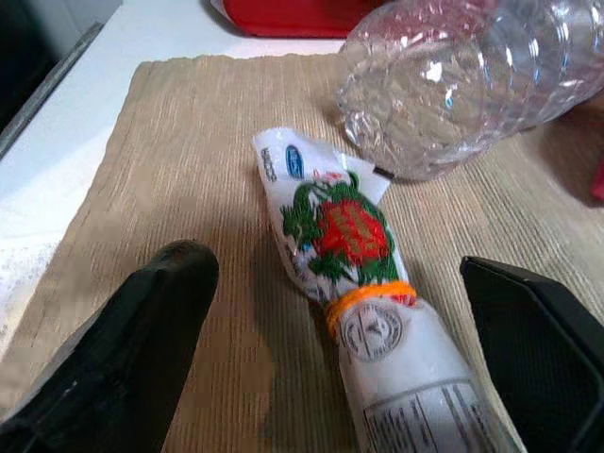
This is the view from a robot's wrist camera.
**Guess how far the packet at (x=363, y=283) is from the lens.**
About 10 cm

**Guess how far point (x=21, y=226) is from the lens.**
About 14 cm

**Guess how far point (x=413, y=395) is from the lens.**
About 8 cm

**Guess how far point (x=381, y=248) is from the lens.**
About 11 cm

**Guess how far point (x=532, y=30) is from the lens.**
About 13 cm

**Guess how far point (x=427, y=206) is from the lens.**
About 15 cm

